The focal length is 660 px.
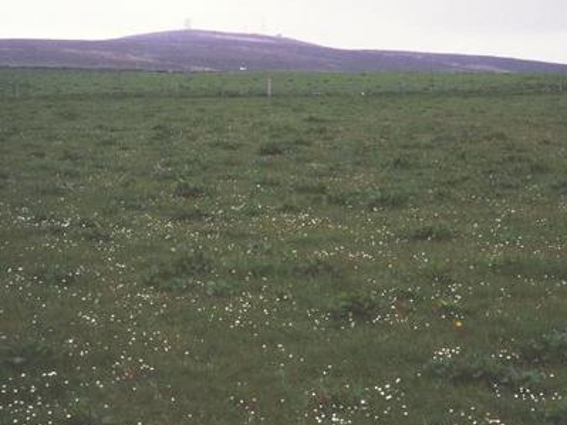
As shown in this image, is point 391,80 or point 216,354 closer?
point 216,354

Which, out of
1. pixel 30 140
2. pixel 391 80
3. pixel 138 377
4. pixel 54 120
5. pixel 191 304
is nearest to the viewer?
pixel 138 377

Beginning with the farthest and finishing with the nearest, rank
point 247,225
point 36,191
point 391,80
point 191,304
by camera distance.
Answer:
point 391,80 > point 36,191 > point 247,225 > point 191,304

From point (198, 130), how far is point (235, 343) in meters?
23.7

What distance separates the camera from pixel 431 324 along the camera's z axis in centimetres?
1067

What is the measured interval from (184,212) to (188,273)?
15.8 ft

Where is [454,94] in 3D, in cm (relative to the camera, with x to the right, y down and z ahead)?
(1393, -963, 5304)

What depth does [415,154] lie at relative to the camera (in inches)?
1016

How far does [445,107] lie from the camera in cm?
4311

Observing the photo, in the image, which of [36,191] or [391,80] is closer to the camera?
[36,191]

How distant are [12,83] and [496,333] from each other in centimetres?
6145

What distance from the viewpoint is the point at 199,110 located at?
41.4 metres

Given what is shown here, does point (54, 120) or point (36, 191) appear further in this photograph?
point (54, 120)

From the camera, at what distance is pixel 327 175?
22454 mm

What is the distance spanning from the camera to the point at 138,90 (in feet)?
183

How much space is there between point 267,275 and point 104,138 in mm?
18874

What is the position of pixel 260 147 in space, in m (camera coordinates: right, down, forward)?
(-0.92, -2.69, 27.08)

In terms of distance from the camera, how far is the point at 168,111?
133 feet

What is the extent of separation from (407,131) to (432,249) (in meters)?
18.5

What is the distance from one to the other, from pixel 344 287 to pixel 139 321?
149 inches

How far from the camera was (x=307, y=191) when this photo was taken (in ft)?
66.5

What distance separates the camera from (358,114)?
1561 inches

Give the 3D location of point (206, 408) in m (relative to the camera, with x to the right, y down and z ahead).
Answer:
(-0.97, 2.50, 8.49)
